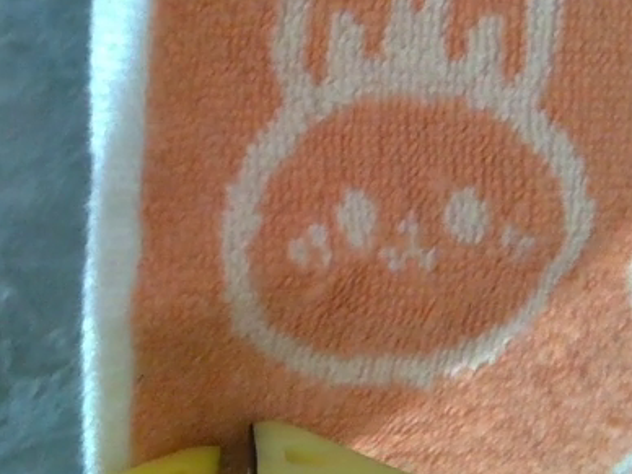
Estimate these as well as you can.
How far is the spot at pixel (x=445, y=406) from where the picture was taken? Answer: Roughly 3.9 inches.
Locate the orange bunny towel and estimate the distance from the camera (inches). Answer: (x=412, y=155), 3.5 inches
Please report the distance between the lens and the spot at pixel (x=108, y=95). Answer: Somewhere near 3.0 inches.
